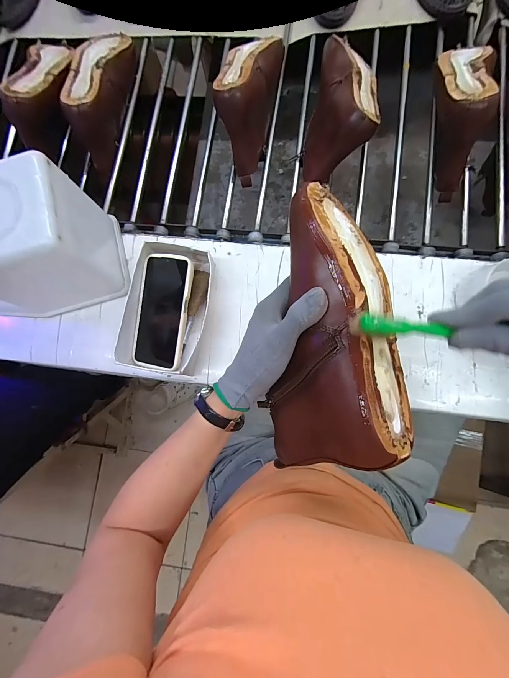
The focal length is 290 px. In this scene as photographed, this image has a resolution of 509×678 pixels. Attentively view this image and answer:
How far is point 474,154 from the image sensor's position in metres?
0.68

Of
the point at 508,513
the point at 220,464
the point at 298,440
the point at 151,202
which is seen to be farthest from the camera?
the point at 508,513

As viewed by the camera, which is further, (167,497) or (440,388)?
(440,388)

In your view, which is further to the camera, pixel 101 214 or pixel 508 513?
pixel 508 513

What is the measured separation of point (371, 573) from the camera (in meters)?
0.20

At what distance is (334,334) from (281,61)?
0.60 m

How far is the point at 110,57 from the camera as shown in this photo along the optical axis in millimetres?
512

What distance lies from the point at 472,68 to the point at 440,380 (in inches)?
18.53

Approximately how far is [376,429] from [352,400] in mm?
26

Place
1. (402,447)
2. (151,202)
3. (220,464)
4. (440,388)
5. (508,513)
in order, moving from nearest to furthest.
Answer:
(402,447), (440,388), (220,464), (151,202), (508,513)

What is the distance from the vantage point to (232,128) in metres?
0.46

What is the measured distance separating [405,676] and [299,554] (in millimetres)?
75

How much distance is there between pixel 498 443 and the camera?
45.59 inches

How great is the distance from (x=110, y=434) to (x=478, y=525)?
4.956 feet

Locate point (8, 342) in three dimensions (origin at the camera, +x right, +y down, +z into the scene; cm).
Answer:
(-41.5, 0.5, 48.4)

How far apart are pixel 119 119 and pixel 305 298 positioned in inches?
23.18

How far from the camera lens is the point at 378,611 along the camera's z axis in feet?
0.58

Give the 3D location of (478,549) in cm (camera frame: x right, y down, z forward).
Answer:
(84.1, 79.2, 108.0)

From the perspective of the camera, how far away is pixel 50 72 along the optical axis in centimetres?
50.9

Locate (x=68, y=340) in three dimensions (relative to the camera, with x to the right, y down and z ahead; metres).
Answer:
(-0.306, 0.003, 0.473)

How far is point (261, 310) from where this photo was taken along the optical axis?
279mm

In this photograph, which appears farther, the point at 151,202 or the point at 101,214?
the point at 151,202

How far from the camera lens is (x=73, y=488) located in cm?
138.9
